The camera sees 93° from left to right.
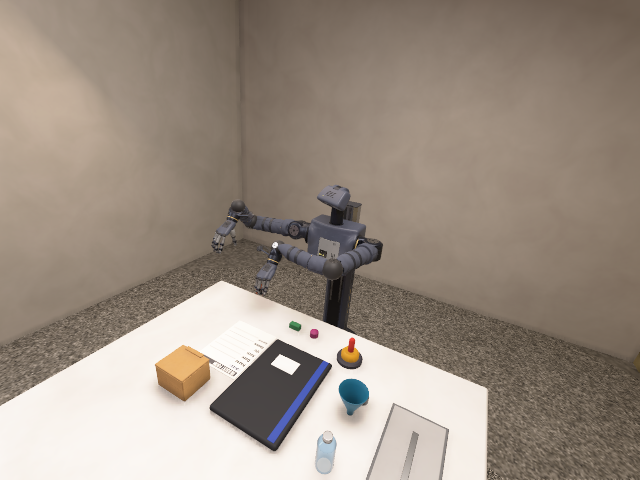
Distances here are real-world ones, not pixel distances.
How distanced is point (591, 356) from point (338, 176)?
9.047 feet

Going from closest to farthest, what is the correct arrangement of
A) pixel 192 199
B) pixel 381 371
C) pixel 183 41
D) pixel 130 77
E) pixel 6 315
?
pixel 381 371, pixel 6 315, pixel 130 77, pixel 183 41, pixel 192 199

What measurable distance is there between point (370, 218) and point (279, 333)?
2.067 metres

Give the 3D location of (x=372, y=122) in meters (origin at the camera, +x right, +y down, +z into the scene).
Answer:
(0.504, -1.129, 2.914)

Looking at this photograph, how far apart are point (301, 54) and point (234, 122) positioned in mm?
1075

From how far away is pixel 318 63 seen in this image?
2.982 metres

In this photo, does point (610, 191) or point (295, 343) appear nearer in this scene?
point (295, 343)

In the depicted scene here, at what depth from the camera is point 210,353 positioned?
1262 millimetres

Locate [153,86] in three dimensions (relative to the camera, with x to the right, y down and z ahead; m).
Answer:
(-1.438, -1.326, 2.620)

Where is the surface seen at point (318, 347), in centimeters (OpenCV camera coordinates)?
(-0.7, 47.8, 135.0)

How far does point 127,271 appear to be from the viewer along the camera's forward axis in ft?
9.302

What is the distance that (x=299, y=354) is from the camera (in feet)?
4.165

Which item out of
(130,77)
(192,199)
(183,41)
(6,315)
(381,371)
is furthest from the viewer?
(192,199)

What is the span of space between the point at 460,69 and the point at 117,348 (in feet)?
9.681

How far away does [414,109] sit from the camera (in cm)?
270.8

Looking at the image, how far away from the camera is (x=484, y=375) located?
2.259 m

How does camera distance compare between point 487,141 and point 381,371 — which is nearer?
point 381,371

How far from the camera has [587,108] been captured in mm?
2179

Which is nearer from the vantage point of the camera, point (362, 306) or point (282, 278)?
point (362, 306)

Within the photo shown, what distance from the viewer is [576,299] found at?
8.446ft

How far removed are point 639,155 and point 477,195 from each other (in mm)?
1033

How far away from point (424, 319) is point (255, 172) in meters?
2.553

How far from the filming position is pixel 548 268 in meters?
2.601
